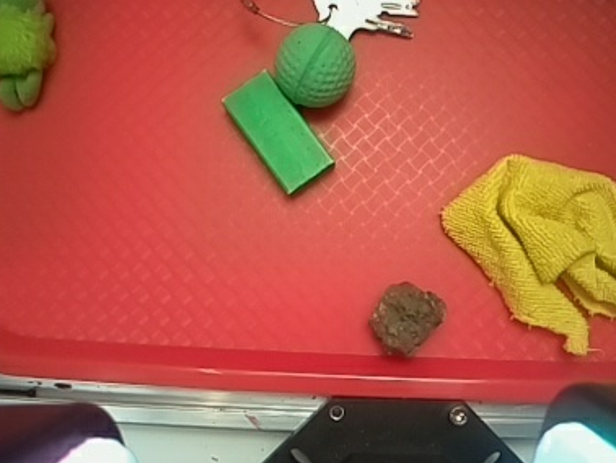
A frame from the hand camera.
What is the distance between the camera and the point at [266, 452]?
273 mm.
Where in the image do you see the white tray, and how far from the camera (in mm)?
I can't tell, because I don't see any white tray.
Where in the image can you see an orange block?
I can't answer that: there isn't an orange block in the photo.
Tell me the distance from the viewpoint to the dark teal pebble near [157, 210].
No dark teal pebble in view, so I can't say.
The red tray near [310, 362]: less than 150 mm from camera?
No.
